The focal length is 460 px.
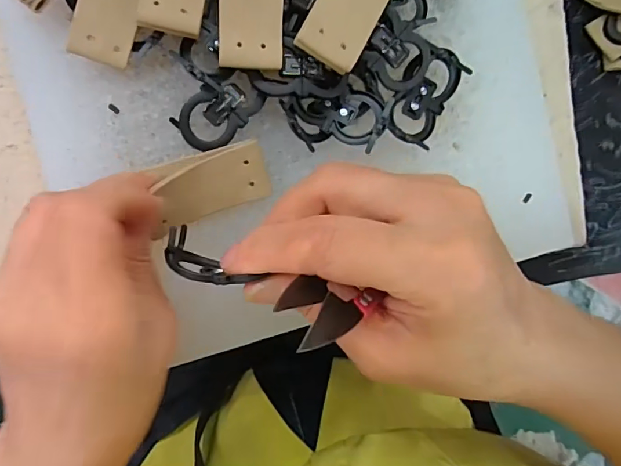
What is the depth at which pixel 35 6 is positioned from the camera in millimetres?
175

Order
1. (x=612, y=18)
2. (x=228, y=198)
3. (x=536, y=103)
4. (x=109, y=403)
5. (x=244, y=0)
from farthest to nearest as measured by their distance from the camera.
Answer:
(x=612, y=18) → (x=536, y=103) → (x=228, y=198) → (x=244, y=0) → (x=109, y=403)

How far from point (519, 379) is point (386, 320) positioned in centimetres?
5.5

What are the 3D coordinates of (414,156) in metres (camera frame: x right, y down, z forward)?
(0.052, -0.040, 0.242)

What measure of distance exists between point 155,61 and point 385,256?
144 millimetres

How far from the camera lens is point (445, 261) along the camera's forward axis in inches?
5.52

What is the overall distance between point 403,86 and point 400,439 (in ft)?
0.678

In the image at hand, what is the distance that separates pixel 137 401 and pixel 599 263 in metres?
0.306

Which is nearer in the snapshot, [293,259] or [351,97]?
[293,259]

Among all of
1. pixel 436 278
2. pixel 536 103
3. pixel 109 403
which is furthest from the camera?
pixel 536 103

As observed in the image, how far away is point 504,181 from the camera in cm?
25.8

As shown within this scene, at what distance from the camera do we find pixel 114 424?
0.172 m

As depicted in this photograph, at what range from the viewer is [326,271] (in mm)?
141

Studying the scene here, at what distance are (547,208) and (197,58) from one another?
0.198 metres

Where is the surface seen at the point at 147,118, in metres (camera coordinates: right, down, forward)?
(-0.077, -0.054, 0.206)

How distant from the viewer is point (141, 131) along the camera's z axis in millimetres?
207

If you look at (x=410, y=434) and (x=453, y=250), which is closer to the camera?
(x=453, y=250)

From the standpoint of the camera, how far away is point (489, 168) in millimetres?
254

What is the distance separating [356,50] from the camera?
0.657 feet

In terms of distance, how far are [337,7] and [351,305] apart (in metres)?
0.130

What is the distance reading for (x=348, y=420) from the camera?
332 mm

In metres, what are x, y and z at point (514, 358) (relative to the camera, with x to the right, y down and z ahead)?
(0.068, 0.042, 0.171)

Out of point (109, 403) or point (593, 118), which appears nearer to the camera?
point (109, 403)
